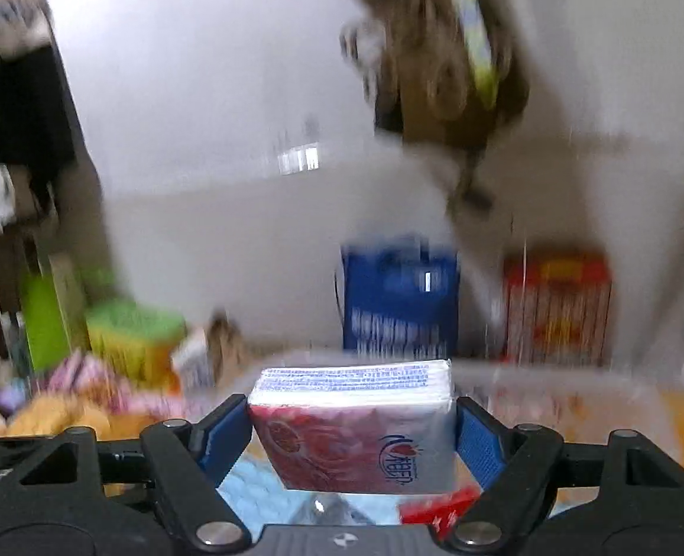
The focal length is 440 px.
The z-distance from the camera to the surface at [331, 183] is 1.01 m.
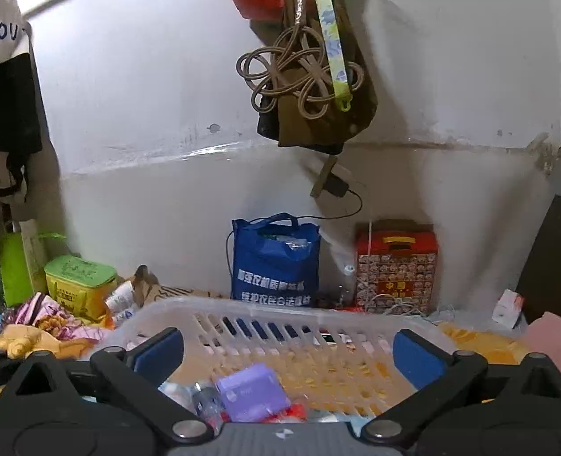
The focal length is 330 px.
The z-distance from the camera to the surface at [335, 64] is 0.64 m.
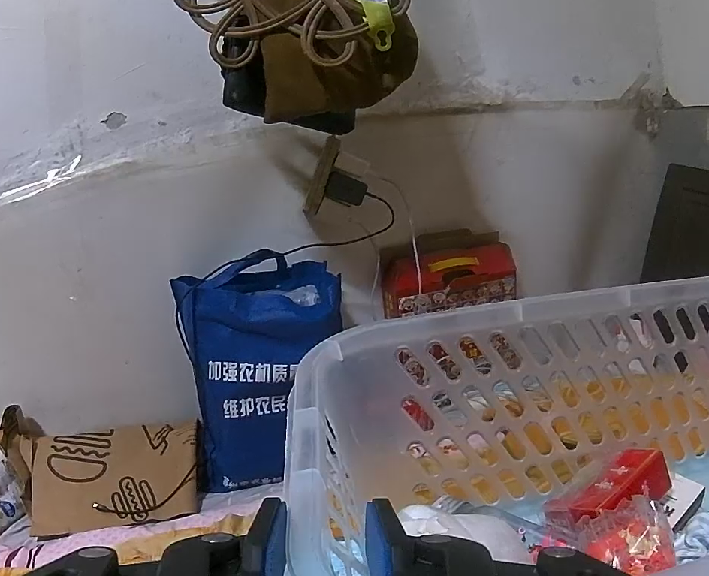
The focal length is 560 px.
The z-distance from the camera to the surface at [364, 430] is 0.27 m.
